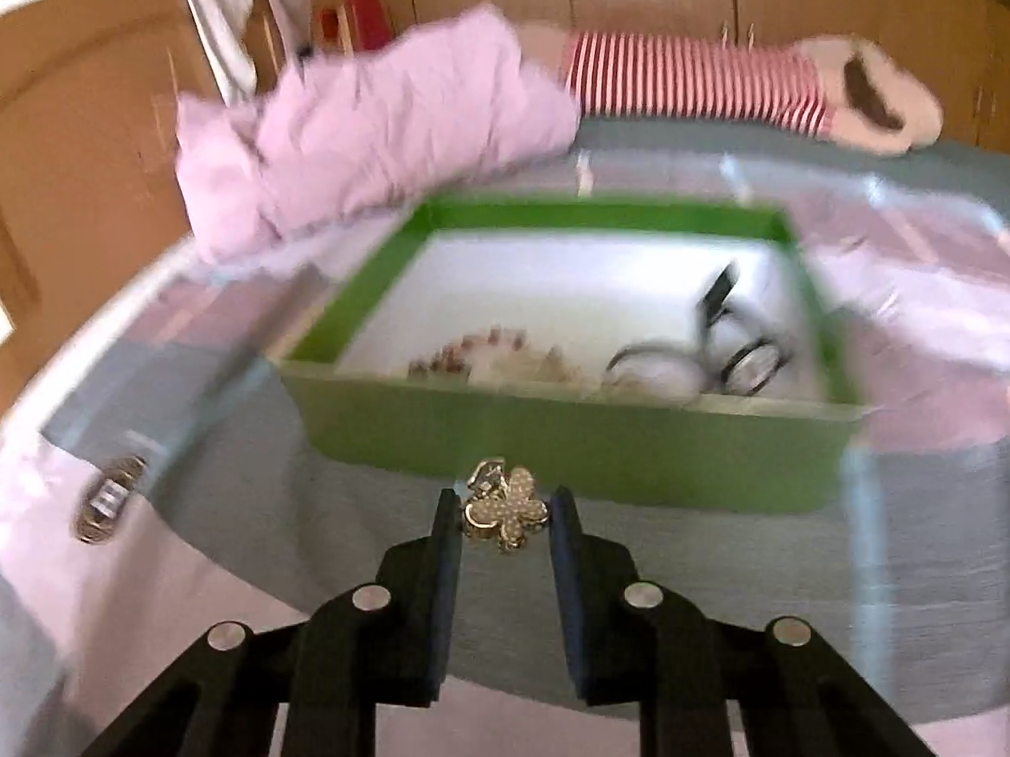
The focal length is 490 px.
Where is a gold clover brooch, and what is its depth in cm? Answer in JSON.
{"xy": [507, 516], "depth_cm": 11.7}
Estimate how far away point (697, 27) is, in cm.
84.8
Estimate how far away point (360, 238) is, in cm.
50.7
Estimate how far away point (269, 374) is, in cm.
34.4
